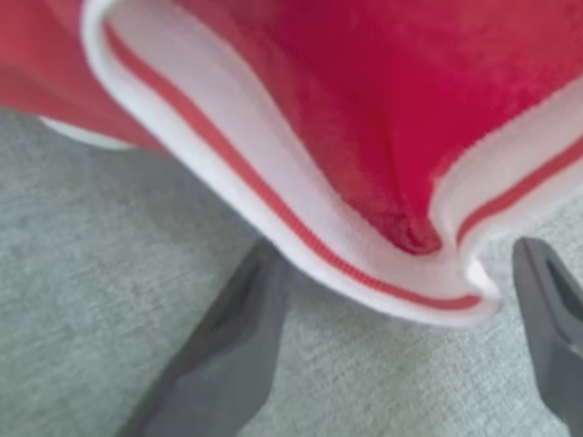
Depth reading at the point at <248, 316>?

3.4 inches

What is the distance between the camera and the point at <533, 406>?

5.1 inches

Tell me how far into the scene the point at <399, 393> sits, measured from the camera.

4.7 inches

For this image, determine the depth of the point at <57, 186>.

4.3 inches

